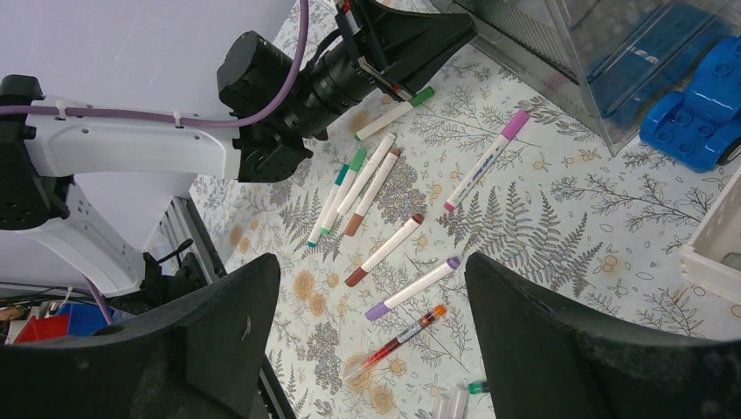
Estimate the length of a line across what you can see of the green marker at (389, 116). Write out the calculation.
Real size ≈ 12.1 cm
Opposite edges: (356, 138), (433, 89)
Size in pixels = √((433 - 356)² + (138 - 89)²) = 91 px
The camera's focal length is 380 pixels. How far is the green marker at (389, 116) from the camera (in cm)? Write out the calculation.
Depth = focal length · real size / size in pixels = 380 · 12.1 / 91 = 50.5 cm
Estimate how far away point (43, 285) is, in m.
0.83
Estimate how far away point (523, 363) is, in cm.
9.1
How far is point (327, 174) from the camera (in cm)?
54.8
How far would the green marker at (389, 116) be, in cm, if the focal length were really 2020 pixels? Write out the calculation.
Depth = focal length · real size / size in pixels = 2020 · 12.1 / 91 = 268.6 cm
